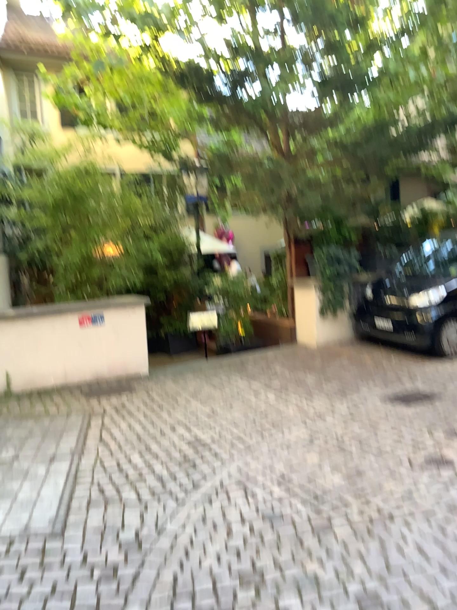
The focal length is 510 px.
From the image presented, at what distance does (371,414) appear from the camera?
4.17 m

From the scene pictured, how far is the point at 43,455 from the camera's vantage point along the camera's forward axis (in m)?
3.67

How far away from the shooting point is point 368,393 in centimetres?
472

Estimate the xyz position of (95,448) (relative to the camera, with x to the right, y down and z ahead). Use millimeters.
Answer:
(-974, 1101, 3744)

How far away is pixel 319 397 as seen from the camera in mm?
4691

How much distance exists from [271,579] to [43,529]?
1273mm

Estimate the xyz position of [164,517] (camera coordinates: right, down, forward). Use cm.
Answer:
(-35, 121, 282)

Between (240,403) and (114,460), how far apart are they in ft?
4.76

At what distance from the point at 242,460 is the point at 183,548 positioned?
1048mm

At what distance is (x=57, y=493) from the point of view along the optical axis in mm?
3086

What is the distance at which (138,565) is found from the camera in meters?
2.37

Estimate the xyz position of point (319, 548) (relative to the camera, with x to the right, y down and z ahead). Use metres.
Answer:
(0.44, 1.20, 2.44)

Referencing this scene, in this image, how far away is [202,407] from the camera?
4578 millimetres

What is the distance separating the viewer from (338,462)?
11.1ft

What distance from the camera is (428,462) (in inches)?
133
